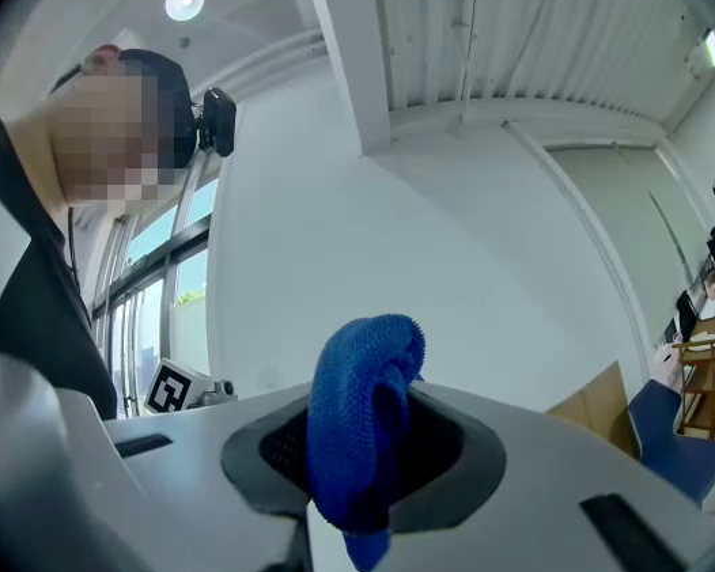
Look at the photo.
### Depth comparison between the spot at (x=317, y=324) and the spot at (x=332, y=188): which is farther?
spot at (x=332, y=188)

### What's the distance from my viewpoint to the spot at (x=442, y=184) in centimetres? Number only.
102.1

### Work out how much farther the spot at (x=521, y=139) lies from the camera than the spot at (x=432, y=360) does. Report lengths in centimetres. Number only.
23.8

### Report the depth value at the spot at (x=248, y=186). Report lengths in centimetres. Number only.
131.4

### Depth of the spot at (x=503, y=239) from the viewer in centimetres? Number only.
87.0

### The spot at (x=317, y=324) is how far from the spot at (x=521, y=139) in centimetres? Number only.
185.2

